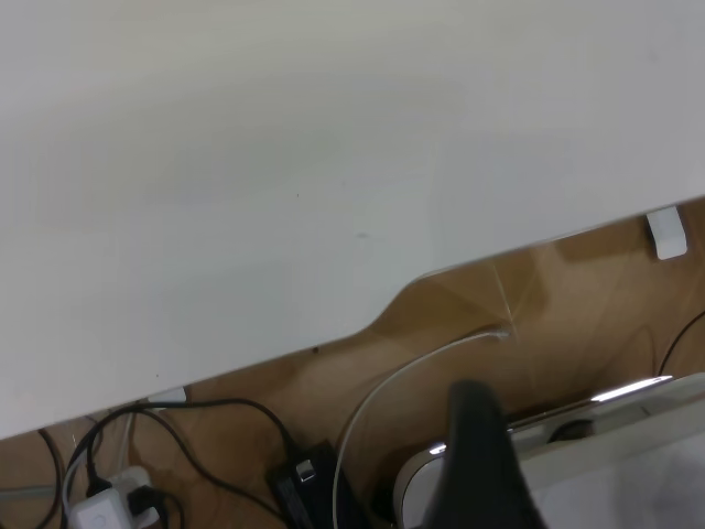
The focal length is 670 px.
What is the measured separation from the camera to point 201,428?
4.289 feet

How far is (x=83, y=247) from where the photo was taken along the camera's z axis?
42.4cm

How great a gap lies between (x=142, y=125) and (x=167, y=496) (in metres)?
1.023

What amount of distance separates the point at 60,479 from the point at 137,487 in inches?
5.64

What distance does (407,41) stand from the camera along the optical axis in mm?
460

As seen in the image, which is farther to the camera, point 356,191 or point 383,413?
point 383,413

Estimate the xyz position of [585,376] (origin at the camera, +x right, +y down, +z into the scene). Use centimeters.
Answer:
(45.6, 21.0, 137.4)

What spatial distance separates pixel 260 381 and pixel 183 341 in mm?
915

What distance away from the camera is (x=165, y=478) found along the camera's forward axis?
4.241 ft

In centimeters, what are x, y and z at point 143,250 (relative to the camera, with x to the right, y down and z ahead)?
(-13.6, -1.4, 42.7)

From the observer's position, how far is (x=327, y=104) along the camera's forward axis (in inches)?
17.69

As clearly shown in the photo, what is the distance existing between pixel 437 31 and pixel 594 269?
3.416ft

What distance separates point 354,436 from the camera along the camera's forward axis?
1.312 m

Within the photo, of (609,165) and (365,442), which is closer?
(609,165)

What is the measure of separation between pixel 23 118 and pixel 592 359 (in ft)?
3.937

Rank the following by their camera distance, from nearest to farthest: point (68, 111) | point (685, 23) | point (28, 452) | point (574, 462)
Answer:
1. point (68, 111)
2. point (685, 23)
3. point (574, 462)
4. point (28, 452)

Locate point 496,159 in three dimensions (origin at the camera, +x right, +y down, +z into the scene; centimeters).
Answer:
(9.1, -7.6, 45.4)

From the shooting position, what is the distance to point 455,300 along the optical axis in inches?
53.87

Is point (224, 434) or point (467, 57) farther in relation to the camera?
point (224, 434)

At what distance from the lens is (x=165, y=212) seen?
1.415 feet

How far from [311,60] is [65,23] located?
0.160 meters

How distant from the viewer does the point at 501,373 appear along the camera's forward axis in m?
1.359

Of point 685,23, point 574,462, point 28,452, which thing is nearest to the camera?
point 685,23
